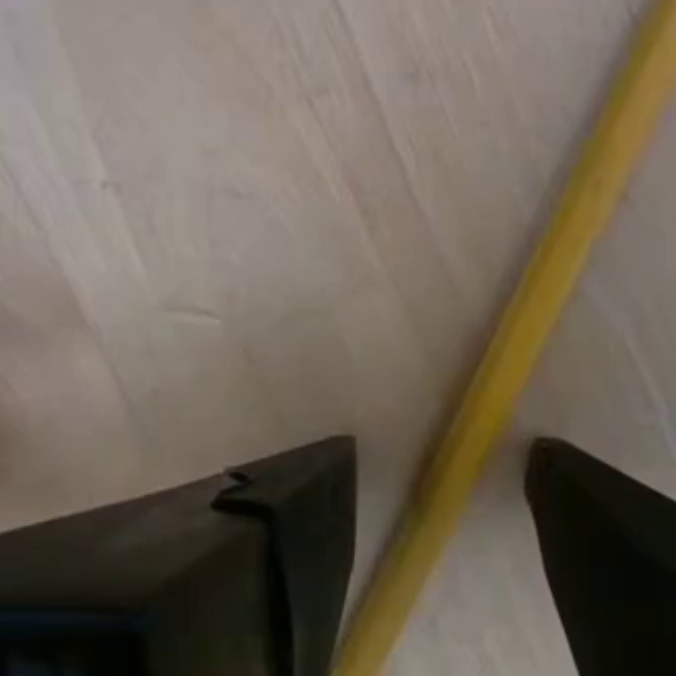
1. Should the end effector go left or right so it's aligned with the yellow pencil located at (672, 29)? Answer in a sentence.
With respect to the fingers, the yellow pencil is located on the right.
2. State the up/down offset of the yellow pencil from the gripper's pointing line in the gripper's own frame. (in centimeters) Answer in a sentence.
To bring the jaws onto the yellow pencil vertically in the wrist view, the gripper should travel 6.5cm up.
